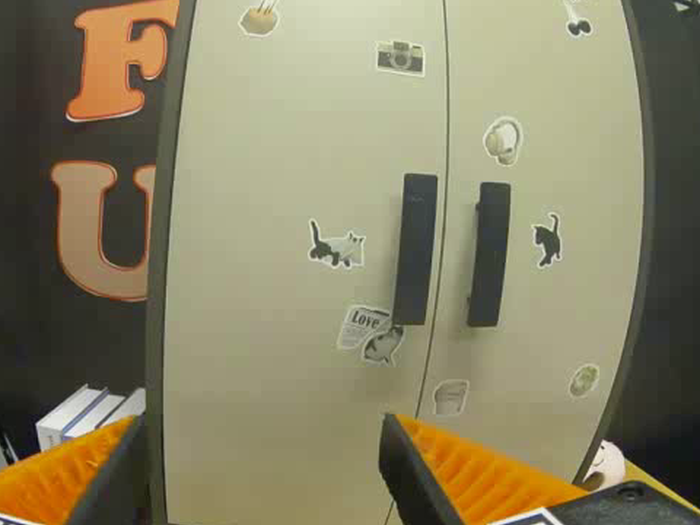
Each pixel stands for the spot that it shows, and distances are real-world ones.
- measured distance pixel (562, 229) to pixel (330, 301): 9.9 inches
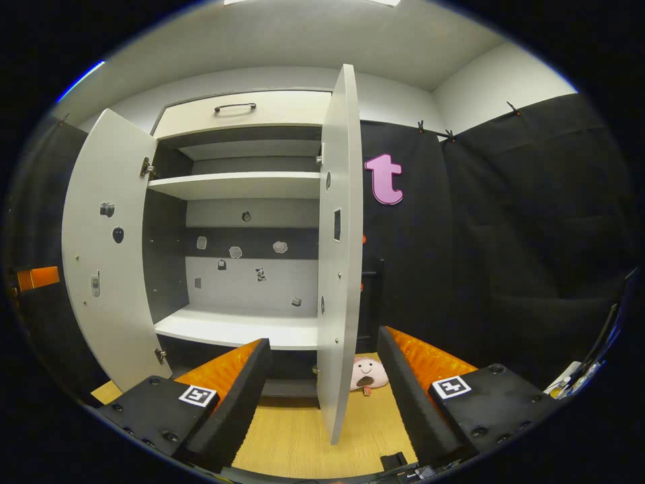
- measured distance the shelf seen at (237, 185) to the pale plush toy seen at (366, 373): 29.8 inches
